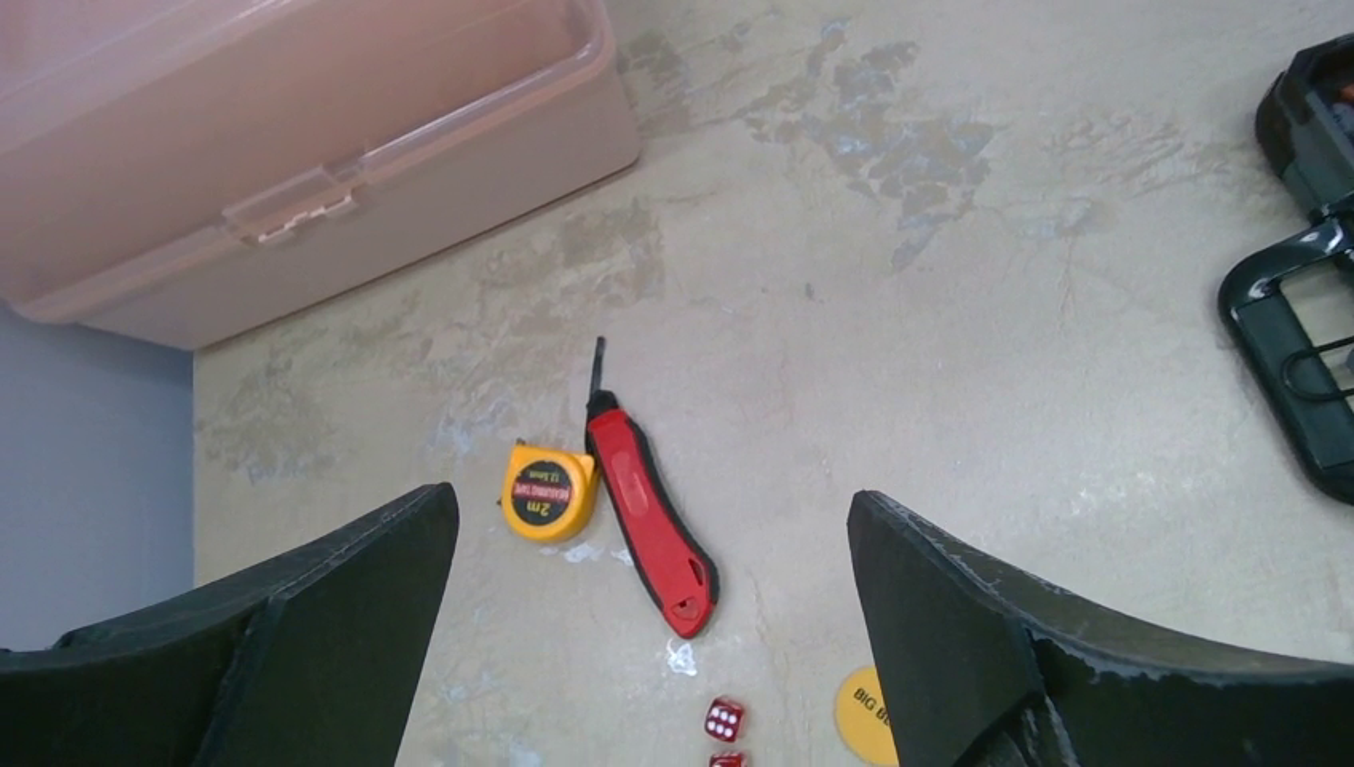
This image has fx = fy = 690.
> How far would I have to move to get from the red die @ (725, 711) to the red utility knife @ (674, 566) in a straight line?
The vector from the red die @ (725, 711) to the red utility knife @ (674, 566) has a length of 80 mm.
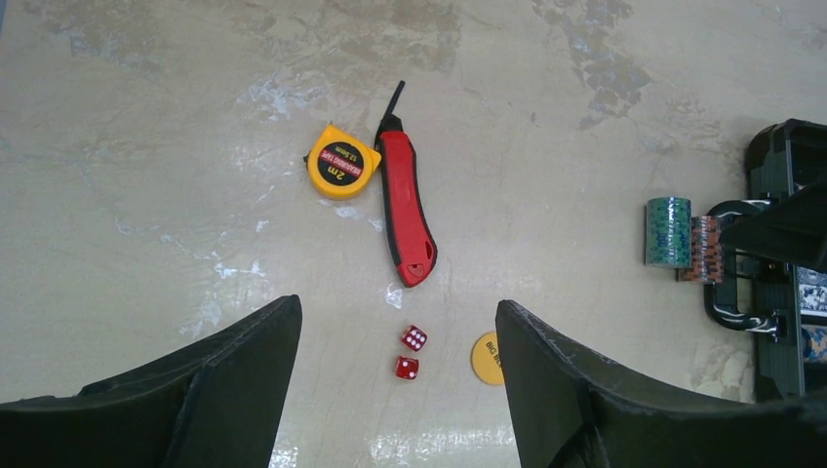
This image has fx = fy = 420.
> How far would I have to move to get from the yellow tape measure @ (342, 163) to the dice @ (414, 336) in a straight line?
The vector from the yellow tape measure @ (342, 163) to the dice @ (414, 336) has a length of 164 mm.
